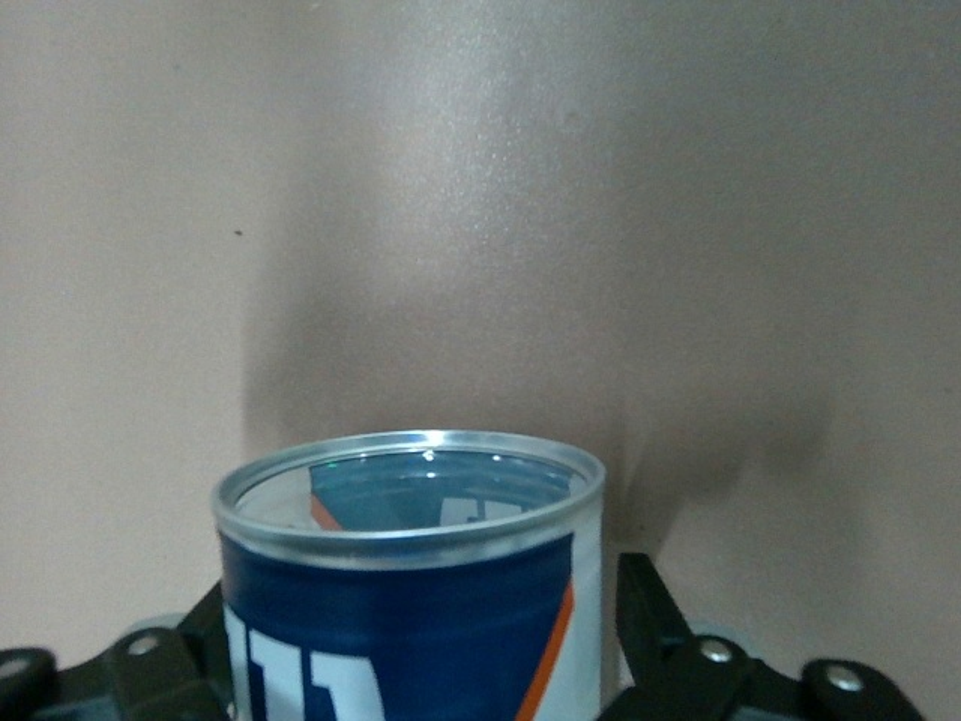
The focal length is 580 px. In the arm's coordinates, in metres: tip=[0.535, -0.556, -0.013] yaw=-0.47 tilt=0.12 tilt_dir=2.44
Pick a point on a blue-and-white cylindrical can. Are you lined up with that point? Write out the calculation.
Blue-and-white cylindrical can: pixel (410, 594)
Where the gripper would land: (448, 586)
Error right in the image ≈ 0.010 m (measured parallel to the ground, though from here the point appears left of the landing spot)
Error up in the image ≈ 0.034 m
Image right, in the arm's axes = (cos(yaw), sin(yaw)) = (cos(-0.47), sin(-0.47)) = (0.892, -0.453)
Image up, in the arm's axes = (-sin(yaw), cos(yaw)) = (0.453, 0.892)
Move = error right × image right + error up × image up = 0.010 × (0.892, -0.453) + 0.034 × (0.453, 0.892) = (0.024, 0.026) m
Target = tip + move = (0.535, -0.556) + (0.024, 0.026) = (0.559, -0.530) m
Distance to move = √(0.024² + 0.026²) = 0.035 m
Lined up (within 0.02 m)? 0.035 ≥ 0.02, so no
